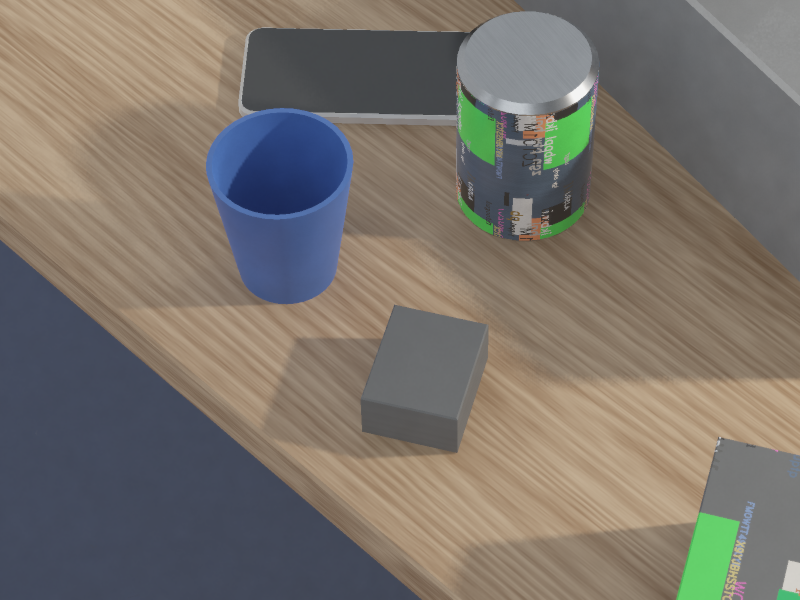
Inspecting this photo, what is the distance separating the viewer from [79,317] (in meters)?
2.252

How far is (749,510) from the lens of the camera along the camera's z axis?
110.0cm

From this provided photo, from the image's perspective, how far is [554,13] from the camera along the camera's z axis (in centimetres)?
137.5

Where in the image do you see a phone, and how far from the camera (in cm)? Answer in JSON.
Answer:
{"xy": [353, 74], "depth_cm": 136.5}

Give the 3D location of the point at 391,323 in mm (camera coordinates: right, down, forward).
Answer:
(-4, 12, 1226)

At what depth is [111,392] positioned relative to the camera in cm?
219.8

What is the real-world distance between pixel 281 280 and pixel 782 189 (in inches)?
10.53

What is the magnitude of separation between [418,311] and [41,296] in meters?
1.096

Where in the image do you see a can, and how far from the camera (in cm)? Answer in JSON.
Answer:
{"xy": [525, 125], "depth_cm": 121.8}

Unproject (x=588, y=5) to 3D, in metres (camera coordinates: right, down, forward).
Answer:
(0.106, -0.165, 1.335)

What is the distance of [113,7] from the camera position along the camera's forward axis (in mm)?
1413

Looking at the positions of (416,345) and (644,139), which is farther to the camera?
(644,139)

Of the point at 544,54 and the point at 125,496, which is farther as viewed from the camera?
the point at 125,496

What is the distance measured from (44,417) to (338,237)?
987 mm

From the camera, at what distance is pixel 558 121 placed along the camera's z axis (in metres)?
1.220

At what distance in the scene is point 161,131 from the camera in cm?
135.1

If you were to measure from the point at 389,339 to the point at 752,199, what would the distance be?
0.712 feet

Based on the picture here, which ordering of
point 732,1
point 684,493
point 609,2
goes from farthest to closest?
point 732,1, point 609,2, point 684,493

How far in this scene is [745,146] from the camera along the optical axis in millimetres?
1259
